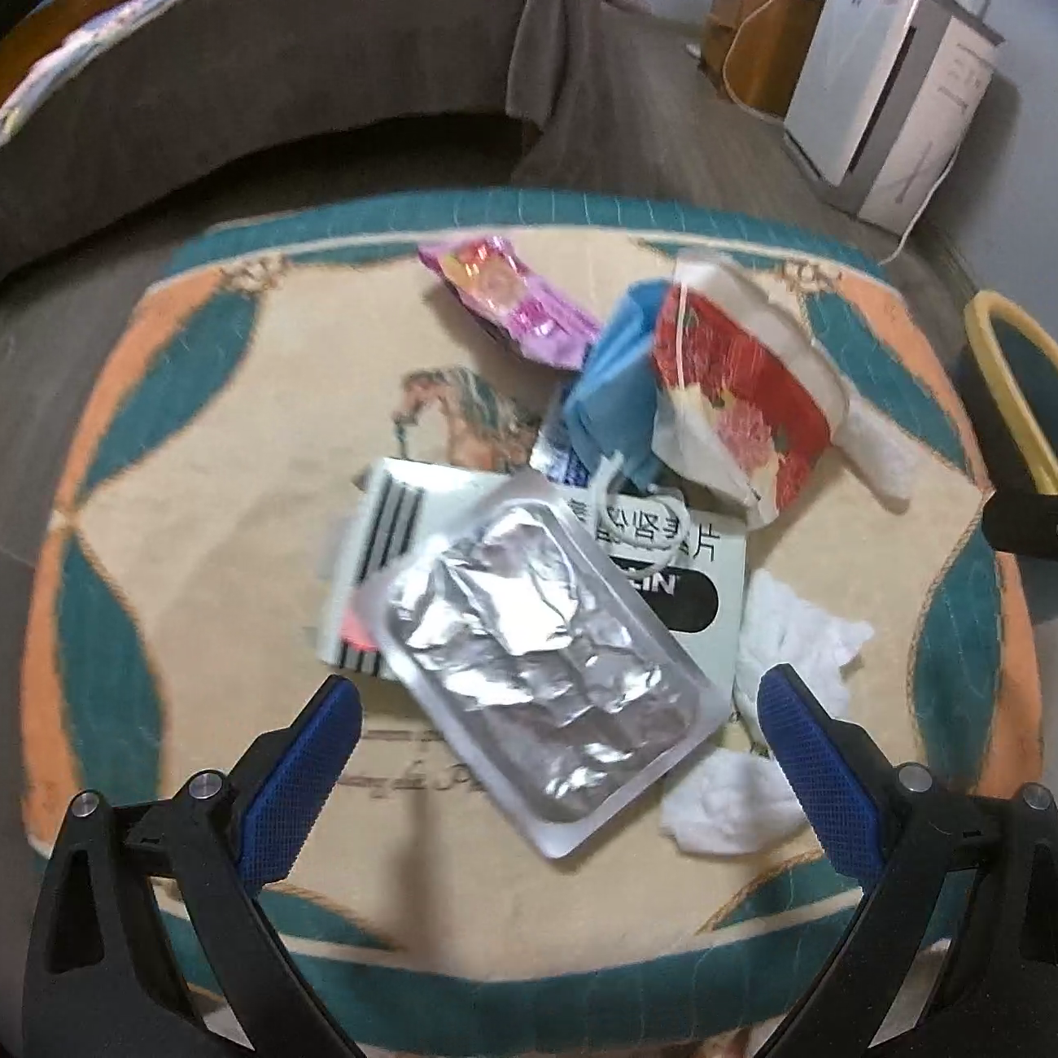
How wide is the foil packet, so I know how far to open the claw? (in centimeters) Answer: 6.8 centimeters
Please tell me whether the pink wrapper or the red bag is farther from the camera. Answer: the pink wrapper
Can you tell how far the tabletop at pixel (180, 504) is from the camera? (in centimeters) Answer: 17.1 centimeters
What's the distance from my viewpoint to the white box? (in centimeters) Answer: 15.4 centimeters
